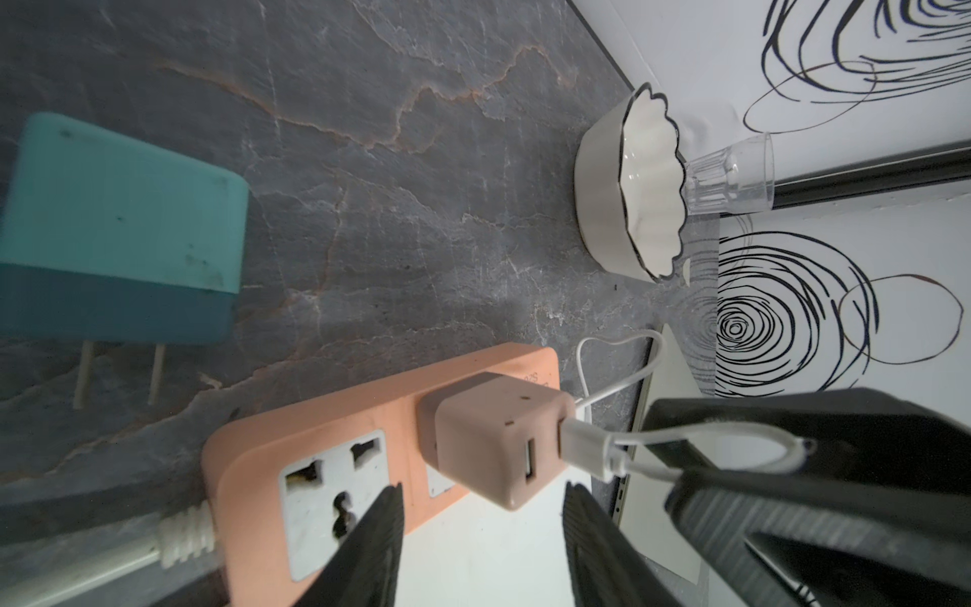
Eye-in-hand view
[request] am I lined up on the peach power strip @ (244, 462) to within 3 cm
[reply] no
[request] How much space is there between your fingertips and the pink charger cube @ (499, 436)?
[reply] 1.6 cm
